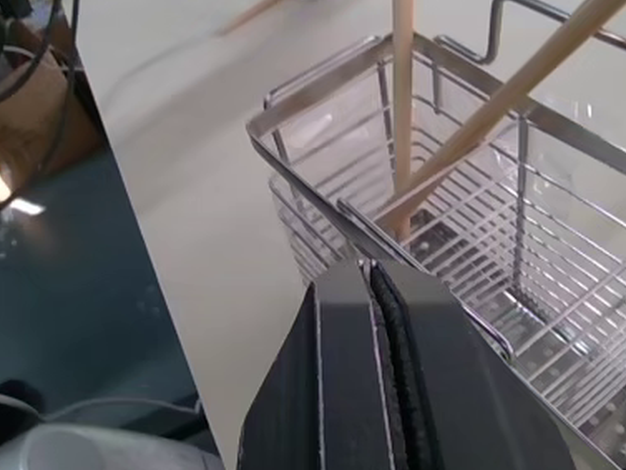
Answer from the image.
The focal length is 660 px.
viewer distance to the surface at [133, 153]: 19 inches
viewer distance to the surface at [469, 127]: 9 inches
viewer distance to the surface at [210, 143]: 18 inches
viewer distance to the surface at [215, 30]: 22 inches
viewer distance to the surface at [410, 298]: 3 inches
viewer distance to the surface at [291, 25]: 22 inches
